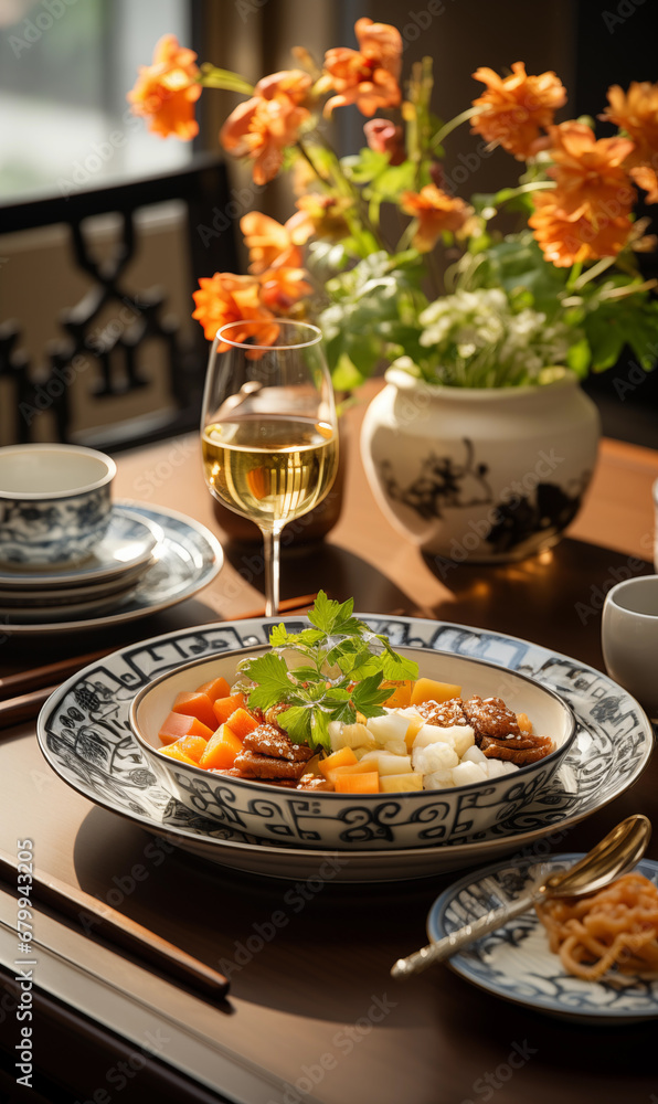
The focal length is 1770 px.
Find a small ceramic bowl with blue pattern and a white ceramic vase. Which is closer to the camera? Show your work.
Small ceramic bowl with blue pattern: at (359, 810), depth ~ 80.5 cm
White ceramic vase: at (480, 464), depth ~ 118.7 cm
Comparison: 80.5 < 118.7
Answer: small ceramic bowl with blue pattern
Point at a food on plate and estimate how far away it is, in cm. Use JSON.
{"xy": [346, 718], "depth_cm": 85.4}
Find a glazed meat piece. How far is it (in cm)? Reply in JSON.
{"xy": [266, 766], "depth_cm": 84.7}
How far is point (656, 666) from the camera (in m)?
0.99
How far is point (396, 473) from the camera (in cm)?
121.4
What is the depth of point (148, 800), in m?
0.88
